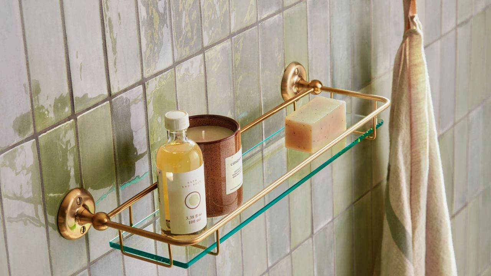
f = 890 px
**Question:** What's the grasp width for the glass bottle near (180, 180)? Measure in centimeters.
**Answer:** 4.4 centimeters

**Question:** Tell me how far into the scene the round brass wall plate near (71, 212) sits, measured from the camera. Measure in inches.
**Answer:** 33.5 inches

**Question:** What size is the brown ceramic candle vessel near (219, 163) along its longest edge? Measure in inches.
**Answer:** 3.9 inches

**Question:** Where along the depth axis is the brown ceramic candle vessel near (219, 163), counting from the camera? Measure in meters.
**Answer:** 0.884 meters

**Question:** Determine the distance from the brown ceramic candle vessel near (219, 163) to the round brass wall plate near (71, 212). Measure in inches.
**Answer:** 5.9 inches

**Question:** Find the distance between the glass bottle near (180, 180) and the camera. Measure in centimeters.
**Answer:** 83.4 centimeters

